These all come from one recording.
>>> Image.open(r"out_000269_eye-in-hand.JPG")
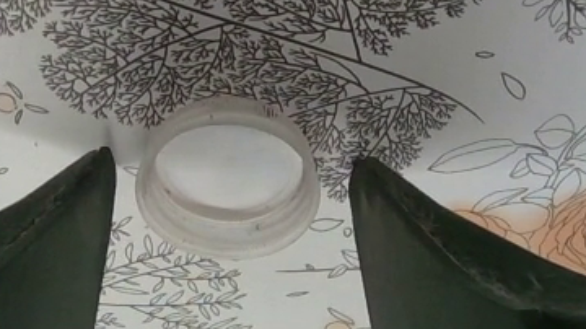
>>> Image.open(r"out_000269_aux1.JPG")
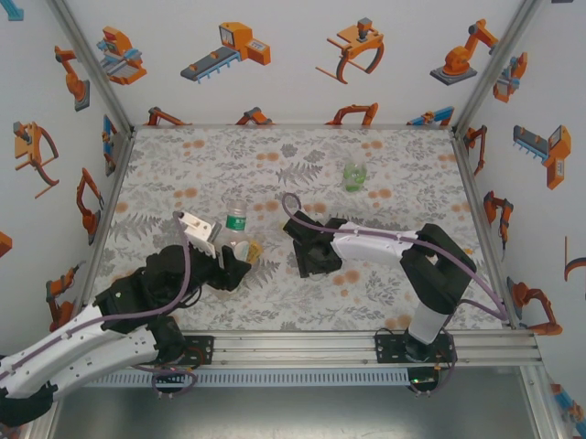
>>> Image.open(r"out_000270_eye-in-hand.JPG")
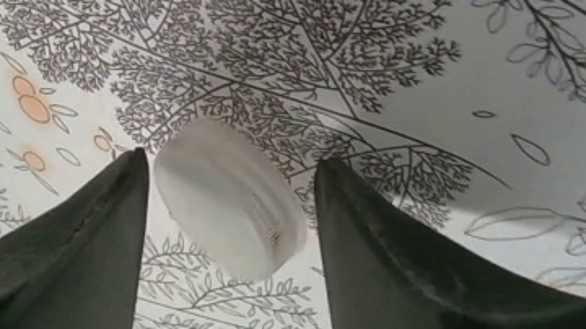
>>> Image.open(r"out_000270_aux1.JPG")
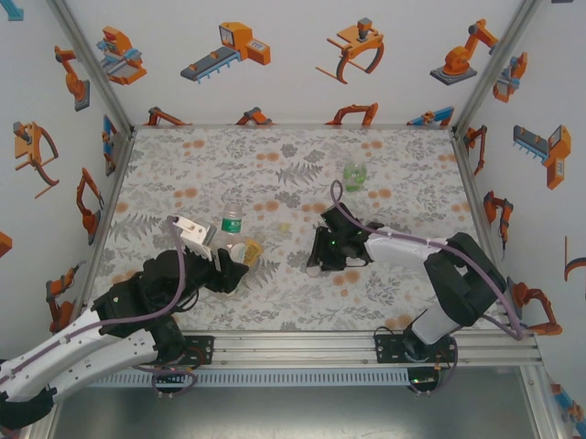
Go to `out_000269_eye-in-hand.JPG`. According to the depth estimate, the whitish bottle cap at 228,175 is 6.1 inches from the camera.
